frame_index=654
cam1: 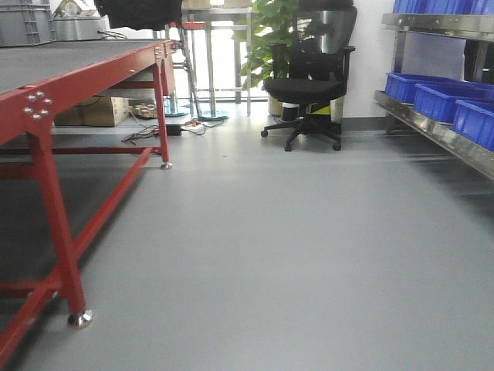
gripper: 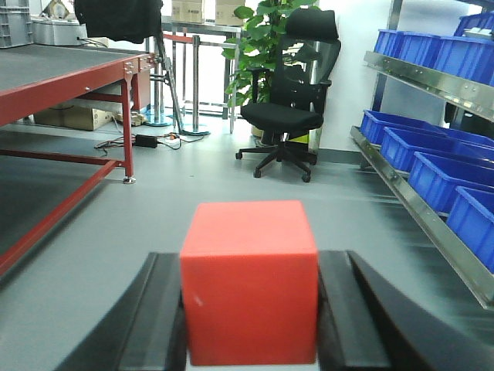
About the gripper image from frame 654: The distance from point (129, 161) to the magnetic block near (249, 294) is 2.56 m.
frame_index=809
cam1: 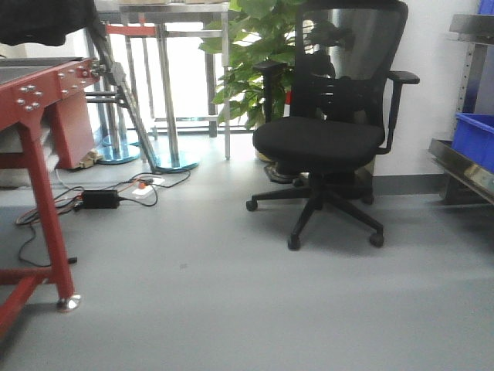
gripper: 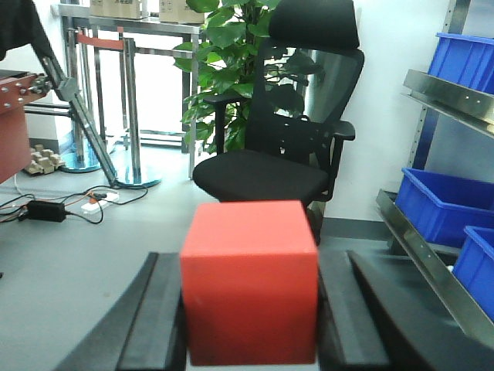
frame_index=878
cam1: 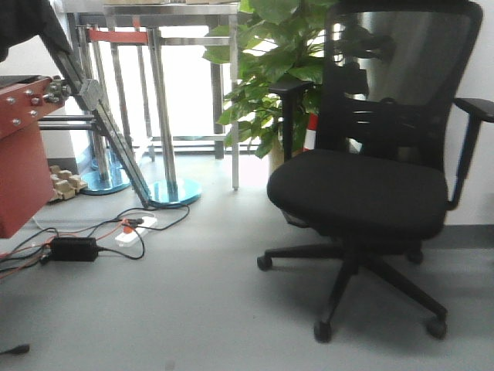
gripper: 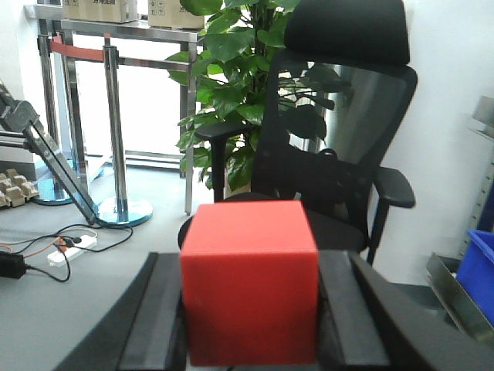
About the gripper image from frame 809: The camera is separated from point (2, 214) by 1.97 m.
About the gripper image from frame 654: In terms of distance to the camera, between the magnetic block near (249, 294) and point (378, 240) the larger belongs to point (378, 240).
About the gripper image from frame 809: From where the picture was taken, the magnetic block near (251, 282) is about 0.09 m away.
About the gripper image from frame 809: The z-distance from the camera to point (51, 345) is 1.26 m.
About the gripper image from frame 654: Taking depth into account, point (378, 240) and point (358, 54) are 1.49 m apart.
